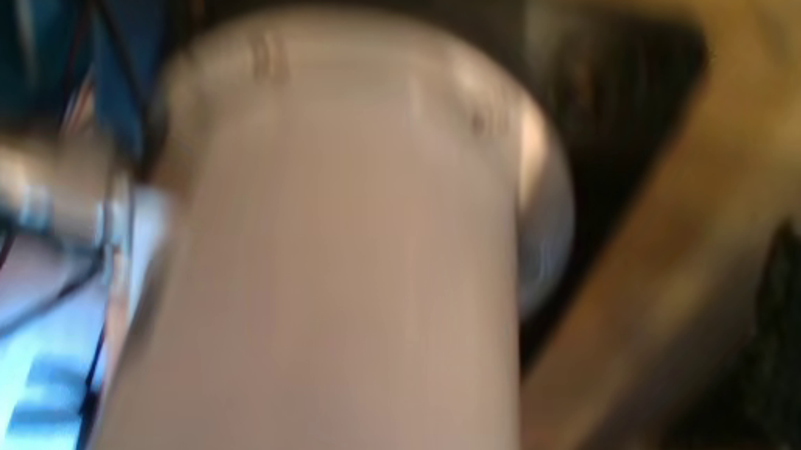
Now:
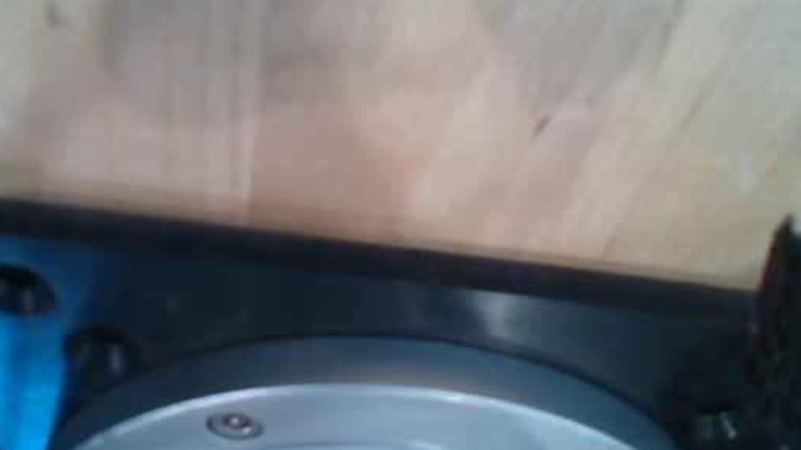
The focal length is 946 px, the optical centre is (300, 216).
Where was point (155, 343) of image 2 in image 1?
[225, 5]
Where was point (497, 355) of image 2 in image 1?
[440, 18]
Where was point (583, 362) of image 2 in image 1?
[496, 34]
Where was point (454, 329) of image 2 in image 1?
[415, 0]
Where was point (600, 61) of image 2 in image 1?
out of view
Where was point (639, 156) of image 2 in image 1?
out of view
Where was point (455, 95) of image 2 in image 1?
out of view
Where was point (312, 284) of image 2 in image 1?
out of view
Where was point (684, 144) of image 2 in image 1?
out of view
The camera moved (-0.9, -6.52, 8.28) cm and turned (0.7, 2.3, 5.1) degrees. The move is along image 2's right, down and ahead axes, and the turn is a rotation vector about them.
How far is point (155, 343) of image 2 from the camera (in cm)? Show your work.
In image 1: (225, 5)
Lens distortion: small
Without the rotation = (225, 5) rotated by (-0.7, -2.3, -5.1) degrees = (169, 25)
Disparity in y = 25 - 343 = -318 px
Pixels from centre = 25 - 216 = -191 px
Depth = (focal length * move down - pixels from centre * move ahead) / disparity = (946 * (-6.52) - (-191) * 8.28) / (-318) = (-6167.92 - (-1581.48)) / (-318) = -4586.44 / (-318) = 14.4 cm
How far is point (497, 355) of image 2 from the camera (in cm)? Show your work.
In image 1: (440, 18)
Lens distortion: small
Without the rotation = (440, 18) rotated by (-0.7, -2.3, -5.1) degrees = (384, 21)
Disparity in y = 21 - 355 = -334 px
Pixels from centre = 21 - 216 = -195 px
Depth = (focal length * move down - pixels from centre * move ahead) / disparity = (946 * (-6.52) - (-195) * 8.28) / (-334) = (-6167.92 - (-1614.6)) / (-334) = -4553.32 / (-334) = 13.6 cm
